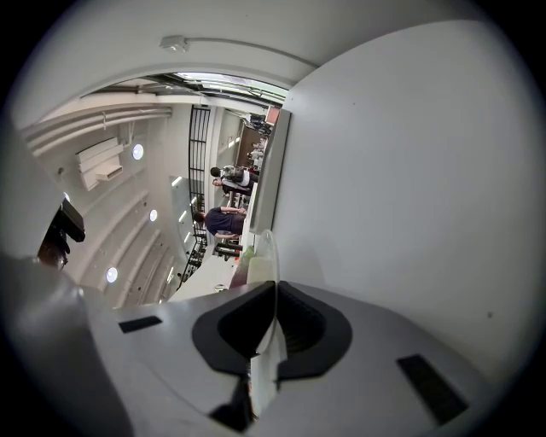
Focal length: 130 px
Depth-wise, how much farther is the spot at pixel 212,282 than the spot at pixel 238,104? A rough figure will do.

Roughly 5 ft.

Quick one: depth of the spot at pixel 164,218? A rough figure will do.

Roughly 14 ft.

Does the spot at pixel 307,191 appear deeper in the image than the spot at pixel 177,193?

No.

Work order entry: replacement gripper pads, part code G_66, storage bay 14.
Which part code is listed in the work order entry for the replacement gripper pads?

G_66

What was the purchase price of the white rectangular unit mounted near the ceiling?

The photo cannot show its price.

In this picture, how far from the camera is the spot @ 198,145? A rough figure will do.

Roughly 12 ft.

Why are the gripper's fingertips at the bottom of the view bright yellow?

The gripper's fingertips are not bright yellow; they are black.

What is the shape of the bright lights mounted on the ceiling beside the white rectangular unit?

Round

